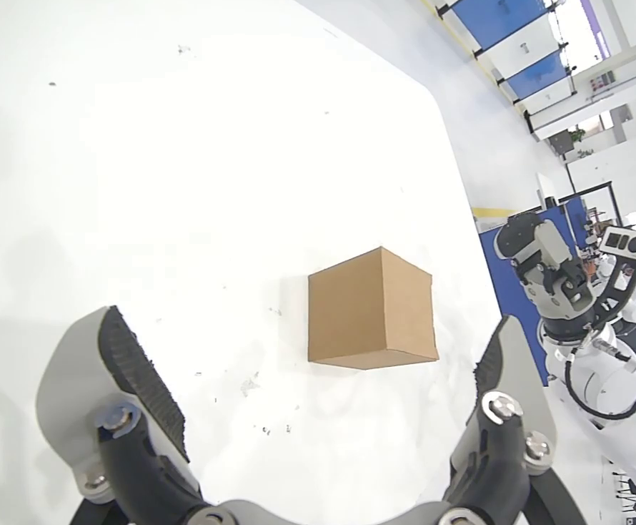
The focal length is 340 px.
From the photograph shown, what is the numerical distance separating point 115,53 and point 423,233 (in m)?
0.42

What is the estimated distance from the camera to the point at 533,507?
0.07 meters

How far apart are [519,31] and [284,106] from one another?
18.037 ft

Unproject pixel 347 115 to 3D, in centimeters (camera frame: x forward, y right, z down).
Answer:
(46.0, 3.8, -18.7)

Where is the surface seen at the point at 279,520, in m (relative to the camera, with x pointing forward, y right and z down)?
(0.058, -0.007, 0.048)

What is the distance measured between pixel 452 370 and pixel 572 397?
15.4 cm

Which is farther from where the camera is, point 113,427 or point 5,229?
point 5,229

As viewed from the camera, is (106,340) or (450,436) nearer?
(106,340)

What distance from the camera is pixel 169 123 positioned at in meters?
0.26

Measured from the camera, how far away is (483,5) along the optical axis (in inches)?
157.89

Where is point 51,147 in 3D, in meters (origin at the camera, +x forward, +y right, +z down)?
(0.200, -0.149, -0.064)

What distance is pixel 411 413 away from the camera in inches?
14.46

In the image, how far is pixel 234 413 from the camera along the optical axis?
0.732 feet

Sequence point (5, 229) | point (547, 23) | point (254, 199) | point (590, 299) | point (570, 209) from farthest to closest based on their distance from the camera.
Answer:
point (547, 23)
point (570, 209)
point (590, 299)
point (254, 199)
point (5, 229)

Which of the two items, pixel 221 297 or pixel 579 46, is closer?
pixel 221 297

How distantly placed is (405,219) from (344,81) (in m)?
0.20

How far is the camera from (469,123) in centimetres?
379.1

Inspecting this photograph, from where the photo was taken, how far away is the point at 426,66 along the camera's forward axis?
10.767ft

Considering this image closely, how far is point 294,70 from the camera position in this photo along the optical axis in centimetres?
40.3

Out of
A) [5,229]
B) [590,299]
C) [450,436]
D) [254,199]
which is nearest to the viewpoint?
[5,229]

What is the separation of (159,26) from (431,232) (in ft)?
1.40

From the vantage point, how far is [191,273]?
237mm

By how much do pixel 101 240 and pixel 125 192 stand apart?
3.7 centimetres
